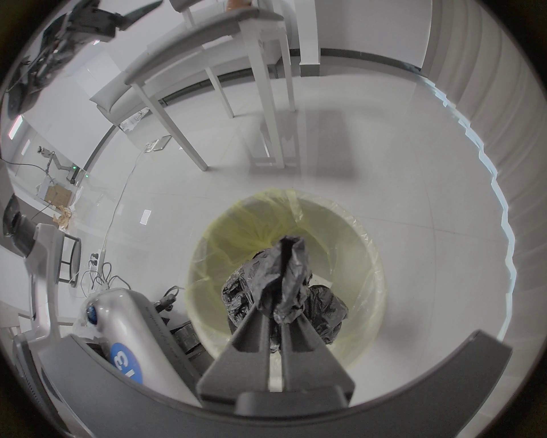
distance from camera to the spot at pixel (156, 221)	53.5 centimetres
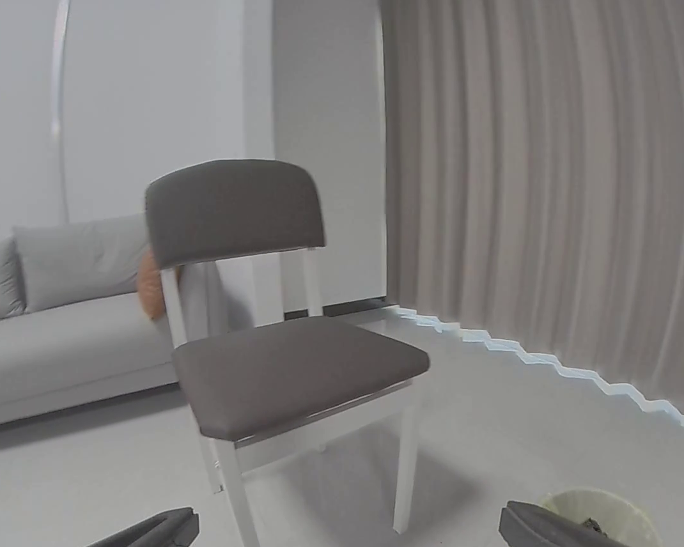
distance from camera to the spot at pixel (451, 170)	191.8 centimetres
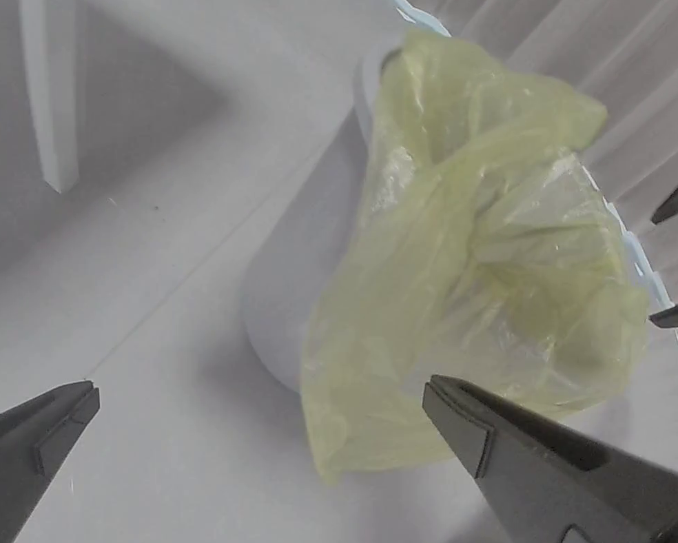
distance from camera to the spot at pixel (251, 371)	31.4 centimetres
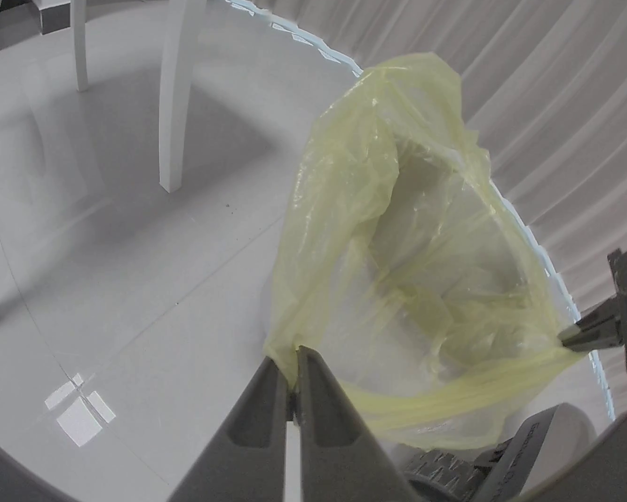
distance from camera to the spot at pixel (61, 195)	24.1 centimetres
